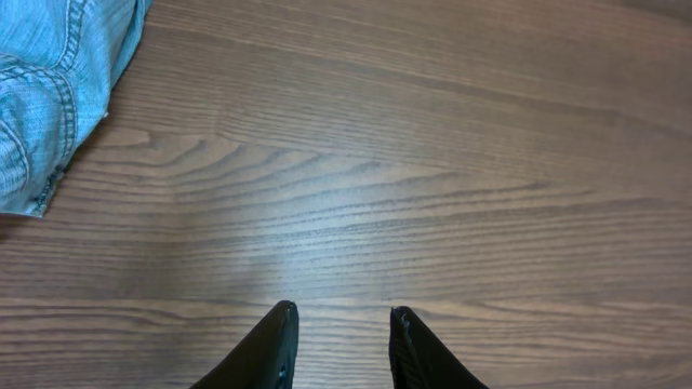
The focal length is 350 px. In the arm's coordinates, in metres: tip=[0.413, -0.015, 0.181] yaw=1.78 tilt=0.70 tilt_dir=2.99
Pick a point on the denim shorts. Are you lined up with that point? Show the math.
Denim shorts: at (68, 38)
Spot straight below the gripper: (274, 282)
Error right in the image ≈ -0.140 m
Error up in the image ≈ 0.150 m
Image right, in the arm's axes = (cos(yaw), sin(yaw)) = (cos(1.78), sin(1.78)) = (-0.208, 0.978)
Image up, in the arm's axes = (-sin(yaw), cos(yaw)) = (-0.978, -0.208)
Move = error right × image right + error up × image up = -0.140 × (-0.208, 0.978) + 0.150 × (-0.978, -0.208) = (-0.118, -0.168) m
Target = tip + move = (0.413, -0.015) + (-0.118, -0.168) = (0.295, -0.183) m
Distance to move = √((-0.118)² + (-0.168)²) = 0.205 m
Lined up (within 0.02 m)? 0.205 ≥ 0.02, so no
